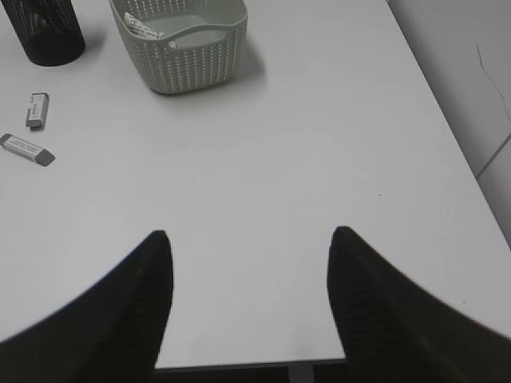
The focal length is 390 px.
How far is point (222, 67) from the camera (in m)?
0.48
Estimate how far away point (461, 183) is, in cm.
42.5
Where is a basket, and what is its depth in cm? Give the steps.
Position in the image: (196, 56)
Edges: (125, 47), (242, 47)
Apparent size = 242 - 125 = 117 px
Actual size: about 13.6 cm
Distance = focal length * actual size / apparent size = 390 * 13.6 / 117 = 45.3 cm
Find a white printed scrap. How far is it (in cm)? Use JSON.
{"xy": [136, 25], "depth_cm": 51.9}
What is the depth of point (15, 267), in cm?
35.2
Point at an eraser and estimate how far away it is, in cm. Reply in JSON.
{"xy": [40, 100], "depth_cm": 47.3}
